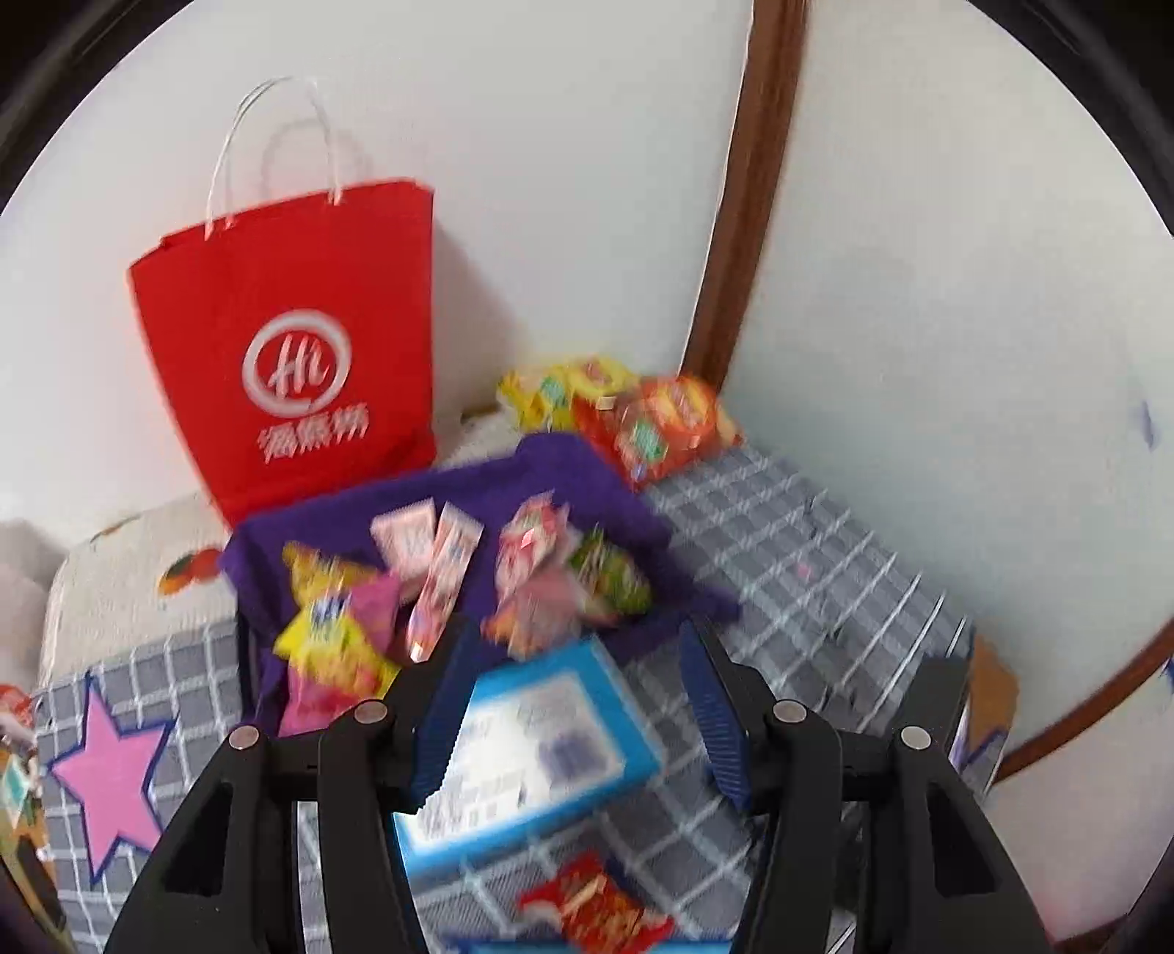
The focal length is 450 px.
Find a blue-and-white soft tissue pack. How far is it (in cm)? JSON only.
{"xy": [552, 737], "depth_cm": 20.9}
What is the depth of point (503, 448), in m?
0.48
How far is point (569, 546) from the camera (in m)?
0.33
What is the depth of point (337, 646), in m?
0.22
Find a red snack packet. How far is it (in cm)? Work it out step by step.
Pixel: (662, 425)
Edge pixels: (638, 385), (677, 470)
Apparent size = sqrt((677 - 638)^2 + (470 - 385)^2) = 94 px
Actual size ≈ 9.9 cm
Depth = focal length * actual size / apparent size = 450 * 9.9 / 94 = 47.4 cm
